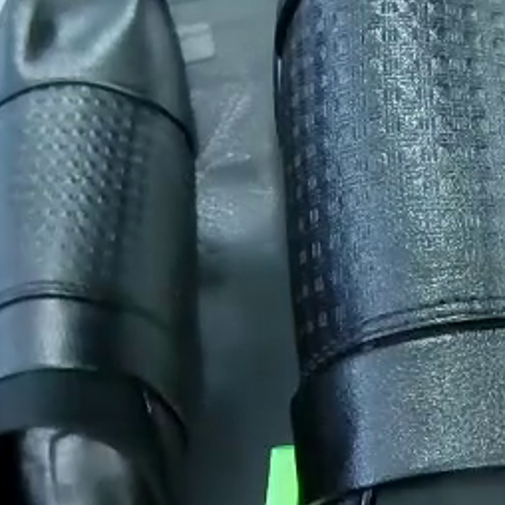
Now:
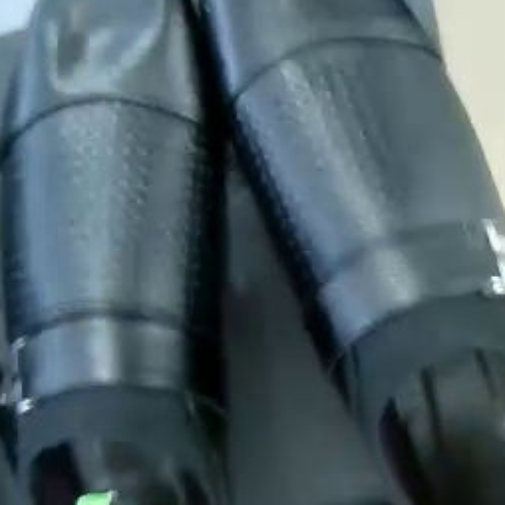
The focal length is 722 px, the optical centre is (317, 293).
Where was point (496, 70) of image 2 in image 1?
hidden
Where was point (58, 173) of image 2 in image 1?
[17, 158]
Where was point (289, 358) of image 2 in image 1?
[261, 385]
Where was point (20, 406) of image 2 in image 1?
out of view
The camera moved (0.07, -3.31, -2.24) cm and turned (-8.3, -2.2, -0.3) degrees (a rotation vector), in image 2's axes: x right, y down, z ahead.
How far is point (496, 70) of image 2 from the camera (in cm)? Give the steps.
Same point in image 1: hidden, so can't triangulate
Estimated depth: about 38.9 cm
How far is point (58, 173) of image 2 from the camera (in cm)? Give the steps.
Same point in image 1: (17, 158)
Lens distortion: too large to triangulate
Estimated depth: about 22.6 cm
